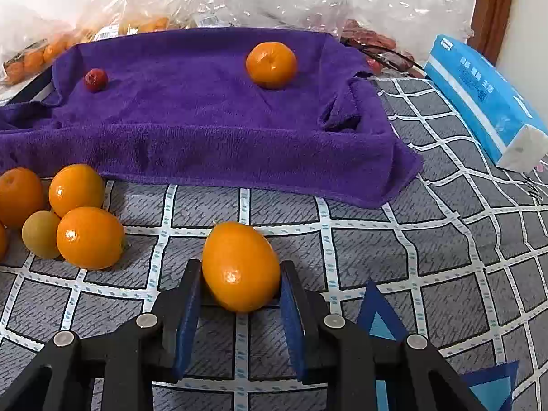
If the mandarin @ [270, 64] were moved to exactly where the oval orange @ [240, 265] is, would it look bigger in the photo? yes
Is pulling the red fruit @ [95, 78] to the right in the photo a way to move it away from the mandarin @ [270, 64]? no
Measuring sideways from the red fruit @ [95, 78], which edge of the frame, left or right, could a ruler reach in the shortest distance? left
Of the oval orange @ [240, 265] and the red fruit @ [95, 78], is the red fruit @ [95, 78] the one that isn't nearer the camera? yes
